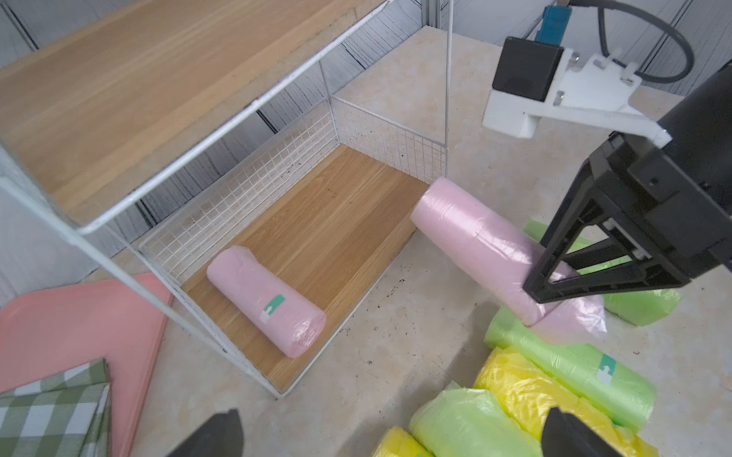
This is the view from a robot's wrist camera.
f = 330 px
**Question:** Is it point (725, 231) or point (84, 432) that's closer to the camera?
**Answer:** Point (725, 231)

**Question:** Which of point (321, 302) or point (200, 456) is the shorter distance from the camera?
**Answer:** Point (200, 456)

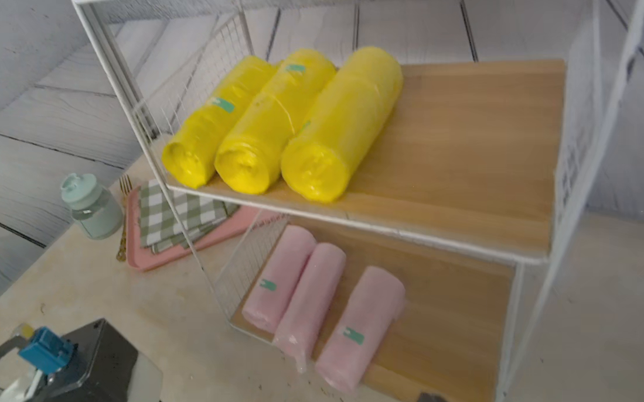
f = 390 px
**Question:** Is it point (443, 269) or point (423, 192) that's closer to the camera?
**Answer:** Point (423, 192)

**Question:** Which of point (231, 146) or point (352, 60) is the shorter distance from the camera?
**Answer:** Point (231, 146)

